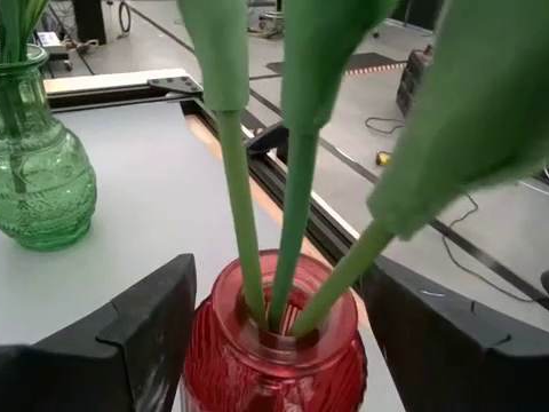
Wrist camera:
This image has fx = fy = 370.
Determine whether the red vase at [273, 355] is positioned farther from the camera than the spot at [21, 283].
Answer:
No.
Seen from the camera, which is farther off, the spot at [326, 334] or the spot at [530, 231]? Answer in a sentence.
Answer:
For the spot at [326, 334] versus the spot at [530, 231], the deeper object is the spot at [530, 231].
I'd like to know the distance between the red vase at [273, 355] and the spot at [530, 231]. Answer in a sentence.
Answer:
The straight-line distance between the red vase at [273, 355] and the spot at [530, 231] is 222.0 cm.
